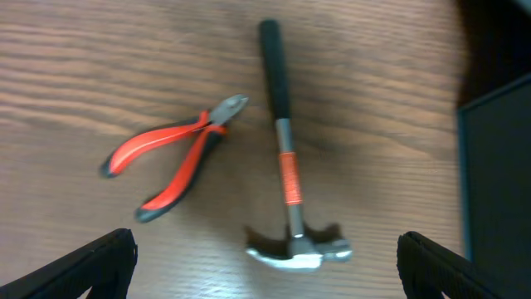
<question>Is it false or true that the pliers at (211, 120) lies on the side of the hammer at (309, 252) opposite the left?</question>
<answer>false</answer>
<question>If this photo were printed on thin paper and held up to a light, would the pliers at (211, 120) look to the right or left of the hammer at (309, 252) when seen from the front?</question>
<answer>left</answer>
